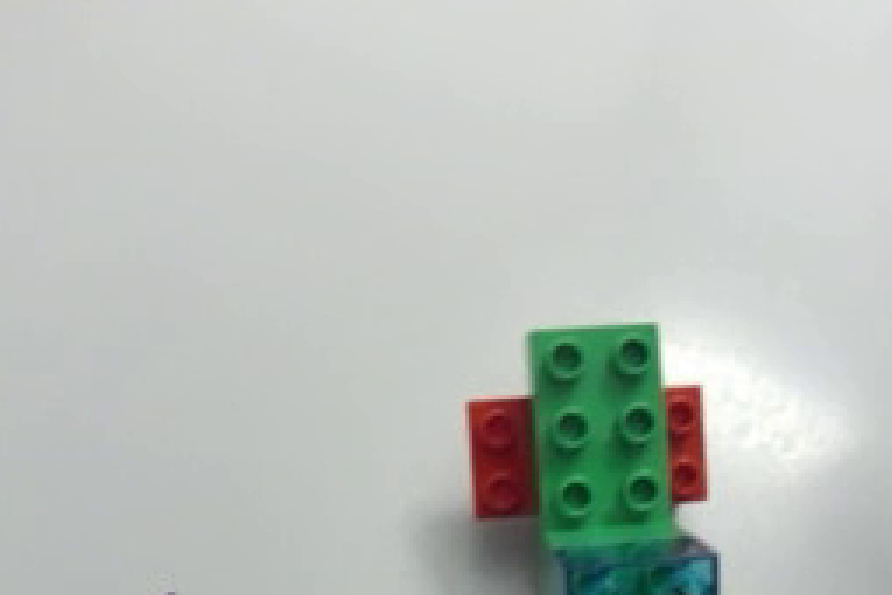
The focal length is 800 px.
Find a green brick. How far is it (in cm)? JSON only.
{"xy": [599, 383], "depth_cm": 18.0}
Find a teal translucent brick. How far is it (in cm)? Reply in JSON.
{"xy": [613, 582], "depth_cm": 14.8}
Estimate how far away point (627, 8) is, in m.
0.351
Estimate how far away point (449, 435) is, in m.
0.243
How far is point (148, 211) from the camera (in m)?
0.305
